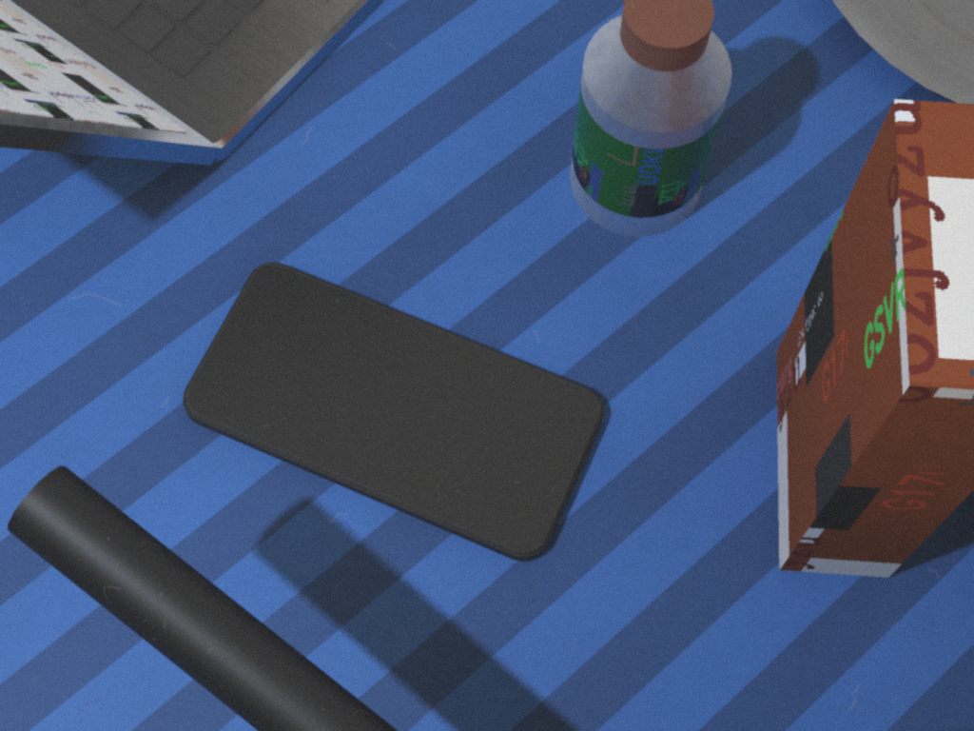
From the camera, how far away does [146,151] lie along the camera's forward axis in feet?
1.731

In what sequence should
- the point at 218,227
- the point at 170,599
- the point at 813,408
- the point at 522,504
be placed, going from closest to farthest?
the point at 170,599 < the point at 813,408 < the point at 522,504 < the point at 218,227

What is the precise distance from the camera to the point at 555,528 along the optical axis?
0.517m

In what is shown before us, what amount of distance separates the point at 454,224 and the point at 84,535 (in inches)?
9.44

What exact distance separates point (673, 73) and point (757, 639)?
0.644 ft

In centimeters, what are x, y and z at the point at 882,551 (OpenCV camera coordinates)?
(13.2, 6.2, 48.8)

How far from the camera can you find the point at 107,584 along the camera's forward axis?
0.372 meters

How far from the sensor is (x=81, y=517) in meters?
0.374

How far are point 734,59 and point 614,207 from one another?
0.326ft

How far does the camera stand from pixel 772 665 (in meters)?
0.503

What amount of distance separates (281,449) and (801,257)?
21.3 centimetres

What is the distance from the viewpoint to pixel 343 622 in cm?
50.8

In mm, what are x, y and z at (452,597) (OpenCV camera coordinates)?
(-12, 81, 512)

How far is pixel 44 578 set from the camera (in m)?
0.513

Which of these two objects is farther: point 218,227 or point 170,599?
point 218,227

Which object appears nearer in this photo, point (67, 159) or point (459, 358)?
point (459, 358)

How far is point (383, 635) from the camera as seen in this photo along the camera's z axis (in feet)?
1.661
